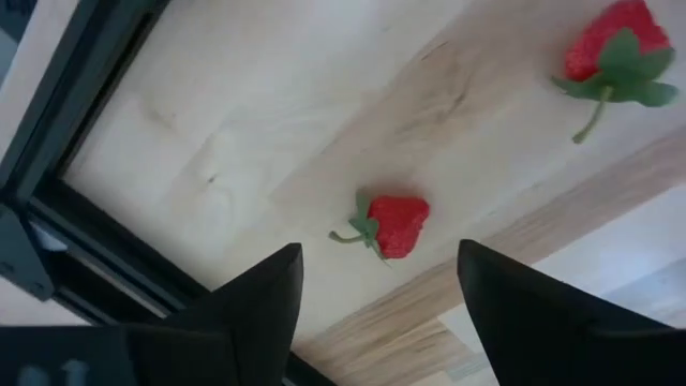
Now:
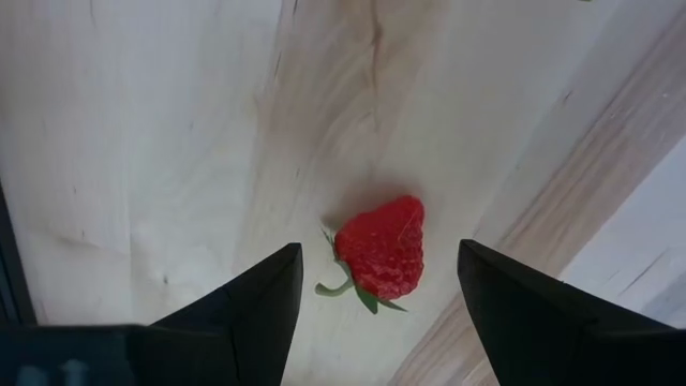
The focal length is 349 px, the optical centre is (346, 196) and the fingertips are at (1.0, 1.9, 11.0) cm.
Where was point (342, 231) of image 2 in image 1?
[379, 200]
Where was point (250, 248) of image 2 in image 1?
[296, 183]
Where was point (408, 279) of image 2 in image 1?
[405, 249]
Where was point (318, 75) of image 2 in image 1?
[414, 101]
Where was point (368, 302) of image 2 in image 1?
[377, 252]
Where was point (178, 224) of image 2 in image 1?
[254, 144]
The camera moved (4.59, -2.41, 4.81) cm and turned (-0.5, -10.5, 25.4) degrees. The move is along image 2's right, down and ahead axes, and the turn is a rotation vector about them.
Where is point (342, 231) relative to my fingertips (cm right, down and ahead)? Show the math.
In image 1: (379, 200)
Lens distortion: small
Without the rotation = (379, 200) rotated by (0.5, 10.5, -25.4) degrees = (441, 168)
Parallax in x = 441 - 342 = 99 px
Pixels from centre = 441 - 346 = 95 px
Depth = (focal length · move right - pixels from centre · move ahead) / parallax = (349 · 4.59 - 95 · 4.81) / 99 = (1601.91 - 456.95) / 99 = 1144.96 / 99 = 11.6 cm
Right of the camera = (x - centre x) · depth / focal length = (342 - 346) · 11.6 / 349 = -0.1 cm
Down from the camera = (y - centre y) · depth / focal length = (231 - 196) · 11.6 / 349 = 1.2 cm
From the fingertips = (right, down, depth) - fingertips = (-0.1, 1.2, 11.6) - (1.0, 1.9, 11.0) = (-1.1, -0.7, 0.6) cm
Between the fingers? maybe
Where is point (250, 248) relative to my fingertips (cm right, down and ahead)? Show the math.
In image 1: (296, 183)
Lens distortion: small
Without the rotation = (296, 183) rotated by (0.5, 10.5, -25.4) degrees = (357, 189)
Parallax in x = 357 - 250 = 107 px
Pixels from centre = 357 - 346 = 11 px
Depth = (focal length · move right - pixels from centre · move ahead) / parallax = (349 · 4.59 - 11 · 4.81) / 107 = (1601.91 - 52.91) / 107 = 1549 / 107 = 14.5 cm
Right of the camera = (x - centre x) · depth / focal length = (250 - 346) · 14.5 / 349 = -4.0 cm
Down from the camera = (y - centre y) · depth / focal length = (248 - 196) · 14.5 / 349 = 2.2 cm
From the fingertips = (right, down, depth) - fingertips = (-4.0, 2.2, 14.5) - (1.0, 1.9, 11.0) = (-5.0, 0.3, 3.5) cm
Between the fingers? no
